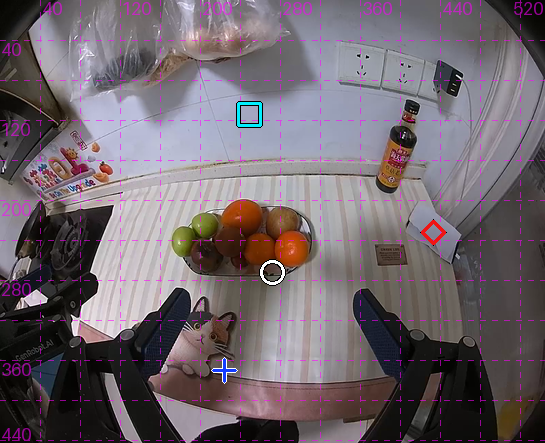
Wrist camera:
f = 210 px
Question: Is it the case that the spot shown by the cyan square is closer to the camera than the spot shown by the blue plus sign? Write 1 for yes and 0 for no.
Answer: 0

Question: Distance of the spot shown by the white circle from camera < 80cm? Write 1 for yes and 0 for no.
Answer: 1

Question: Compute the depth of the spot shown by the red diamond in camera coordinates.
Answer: Approximately 38.7cm.

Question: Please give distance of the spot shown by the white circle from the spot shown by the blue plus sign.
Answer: About 21.2cm.

